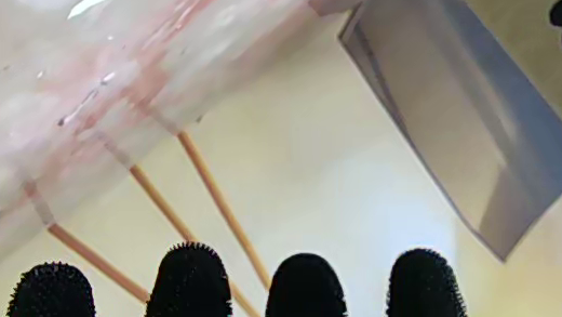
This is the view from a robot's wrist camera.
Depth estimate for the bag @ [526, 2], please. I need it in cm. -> That's 45.2 cm.
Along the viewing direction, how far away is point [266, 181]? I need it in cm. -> Roughly 67.7 cm.
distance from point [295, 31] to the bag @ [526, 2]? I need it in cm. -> Estimated: 22.7 cm.
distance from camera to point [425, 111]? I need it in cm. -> Somewhere near 78.5 cm.
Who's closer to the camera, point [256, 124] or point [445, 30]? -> Closer: point [256, 124]
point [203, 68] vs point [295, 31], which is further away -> Point [295, 31] is the more distant one.
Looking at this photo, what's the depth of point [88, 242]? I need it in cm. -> 58.5 cm, roughly.
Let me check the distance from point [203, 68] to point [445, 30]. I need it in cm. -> Around 49.0 cm, point to point.
